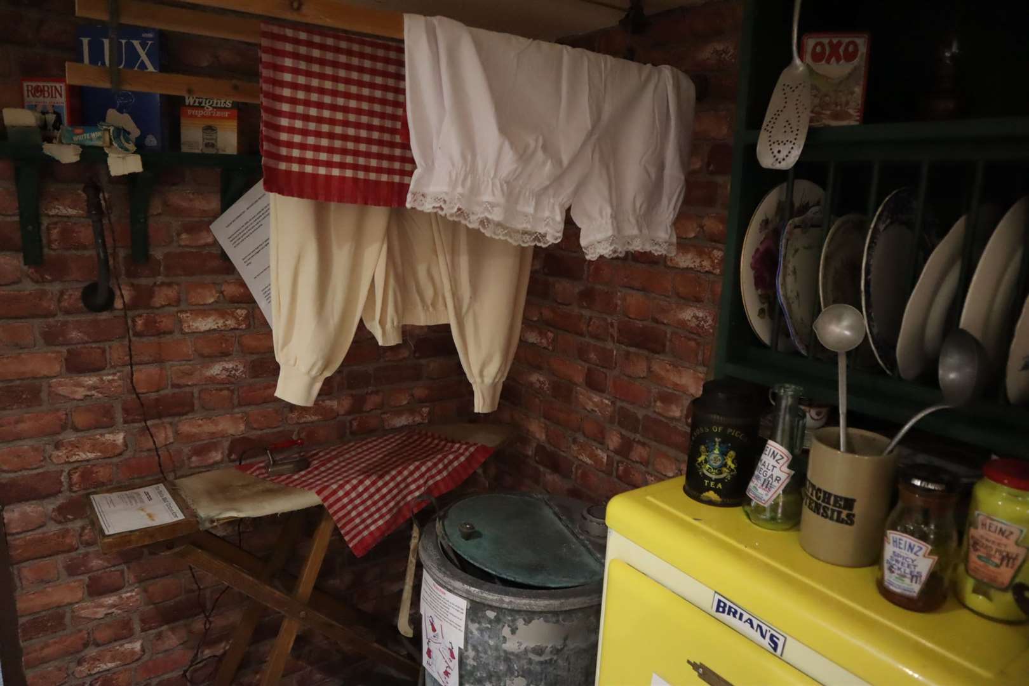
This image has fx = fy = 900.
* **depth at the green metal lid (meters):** 1.64
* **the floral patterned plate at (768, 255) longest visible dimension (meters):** 0.22
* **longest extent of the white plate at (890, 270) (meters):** 0.24
